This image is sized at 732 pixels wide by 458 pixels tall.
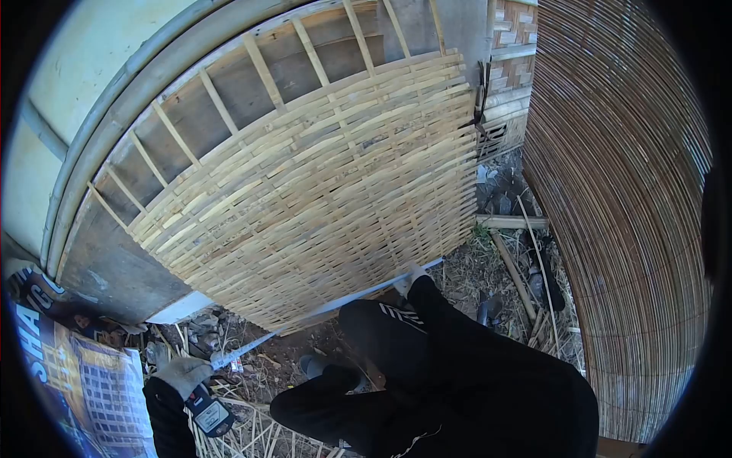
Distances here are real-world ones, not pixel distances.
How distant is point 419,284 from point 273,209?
42.6 centimetres

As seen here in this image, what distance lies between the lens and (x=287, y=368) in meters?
0.877

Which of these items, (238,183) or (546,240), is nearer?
(238,183)

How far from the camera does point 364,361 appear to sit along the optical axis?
0.854m

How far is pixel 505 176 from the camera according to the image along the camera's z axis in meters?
1.074

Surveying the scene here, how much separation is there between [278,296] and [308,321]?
0.245m

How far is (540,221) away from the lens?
0.878 metres

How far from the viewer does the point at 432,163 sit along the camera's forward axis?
2.097 ft

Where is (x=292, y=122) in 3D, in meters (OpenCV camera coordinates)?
(-0.142, -0.206, 0.425)

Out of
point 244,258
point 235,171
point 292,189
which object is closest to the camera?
point 235,171

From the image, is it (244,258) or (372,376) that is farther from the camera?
(372,376)

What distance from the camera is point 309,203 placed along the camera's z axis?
1.833 ft

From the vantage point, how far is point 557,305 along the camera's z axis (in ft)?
2.542

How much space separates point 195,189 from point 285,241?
0.274 metres

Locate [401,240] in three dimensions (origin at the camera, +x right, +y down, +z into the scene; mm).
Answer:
(132, 50, 786)

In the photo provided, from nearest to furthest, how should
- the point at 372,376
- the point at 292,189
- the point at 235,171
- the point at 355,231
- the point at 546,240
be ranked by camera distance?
1. the point at 235,171
2. the point at 292,189
3. the point at 355,231
4. the point at 372,376
5. the point at 546,240

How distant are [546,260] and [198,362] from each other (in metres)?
1.281

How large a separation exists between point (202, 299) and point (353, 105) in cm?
116.3

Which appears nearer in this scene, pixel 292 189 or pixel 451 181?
pixel 292 189

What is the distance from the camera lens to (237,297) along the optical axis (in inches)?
26.24

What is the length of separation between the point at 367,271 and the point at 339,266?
0.117 metres

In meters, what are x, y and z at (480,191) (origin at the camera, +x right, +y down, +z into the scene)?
(0.576, -0.165, 1.041)

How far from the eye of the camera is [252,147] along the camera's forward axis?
42.1 cm
